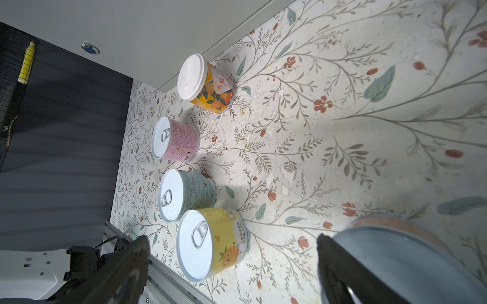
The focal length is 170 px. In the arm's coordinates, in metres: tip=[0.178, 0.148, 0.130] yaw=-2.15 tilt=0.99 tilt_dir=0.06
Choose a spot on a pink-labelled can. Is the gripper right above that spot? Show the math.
Pink-labelled can: pixel (175, 135)
Spot straight below the gripper: (308, 222)
Offset right in the picture ≈ -0.194 m
Offset up in the picture ≈ 0.124 m
Picture right, in the arm's axes = (cos(yaw), sin(yaw)) = (cos(-2.15), sin(-2.15)) = (-0.547, -0.837)
Picture up, in the arm's axes = (-sin(yaw), cos(yaw)) = (0.837, -0.547)
Move = offset right × picture right + offset up × picture up = -0.194 × (-0.547, -0.837) + 0.124 × (0.837, -0.547) = (0.210, 0.095) m
Target = tip + move = (0.178, 0.148) + (0.210, 0.095) = (0.388, 0.243) m
Distance to move = √(0.210² + 0.095²) = 0.230 m
Lined up (within 0.02 m)? 0.230 ≥ 0.02, so no
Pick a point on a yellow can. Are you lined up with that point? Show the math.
Yellow can: pixel (212, 236)
Spot straight below the gripper: (308, 222)
Offset right in the picture ≈ -0.086 m
Offset up in the picture ≈ -0.014 m
Picture right, in the arm's axes = (cos(yaw), sin(yaw)) = (cos(-2.15), sin(-2.15)) = (-0.547, -0.837)
Picture up, in the arm's axes = (-sin(yaw), cos(yaw)) = (0.837, -0.547)
Move = offset right × picture right + offset up × picture up = -0.086 × (-0.547, -0.837) + (-0.014) × (0.837, -0.547) = (0.035, 0.080) m
Target = tip + move = (0.178, 0.148) + (0.035, 0.080) = (0.213, 0.228) m
Distance to move = √(0.035² + 0.080²) = 0.087 m
Lined up (within 0.02 m)? 0.087 ≥ 0.02, so no
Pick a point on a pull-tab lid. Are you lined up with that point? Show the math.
Pull-tab lid: pixel (171, 190)
Spot straight below the gripper: (308, 222)
Offset right in the picture ≈ -0.183 m
Offset up in the picture ≈ 0.035 m
Picture right, in the arm's axes = (cos(yaw), sin(yaw)) = (cos(-2.15), sin(-2.15)) = (-0.547, -0.837)
Picture up, in the arm's axes = (-sin(yaw), cos(yaw)) = (0.837, -0.547)
Move = offset right × picture right + offset up × picture up = -0.183 × (-0.547, -0.837) + 0.035 × (0.837, -0.547) = (0.129, 0.134) m
Target = tip + move = (0.178, 0.148) + (0.129, 0.134) = (0.307, 0.282) m
Distance to move = √(0.129² + 0.134²) = 0.186 m
Lined up (within 0.02 m)? 0.186 ≥ 0.02, so no
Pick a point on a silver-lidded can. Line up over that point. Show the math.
Silver-lidded can: pixel (186, 188)
Spot straight below the gripper: (308, 222)
Offset right in the picture ≈ -0.146 m
Offset up in the picture ≈ 0.037 m
Picture right, in the arm's axes = (cos(yaw), sin(yaw)) = (cos(-2.15), sin(-2.15)) = (-0.547, -0.837)
Picture up, in the arm's axes = (-sin(yaw), cos(yaw)) = (0.837, -0.547)
Move = offset right × picture right + offset up × picture up = -0.146 × (-0.547, -0.837) + 0.037 × (0.837, -0.547) = (0.111, 0.102) m
Target = tip + move = (0.178, 0.148) + (0.111, 0.102) = (0.289, 0.250) m
Distance to move = √(0.111² + 0.102²) = 0.151 m
Lined up before moving (within 0.02 m)? 0.151 ≥ 0.02, so no
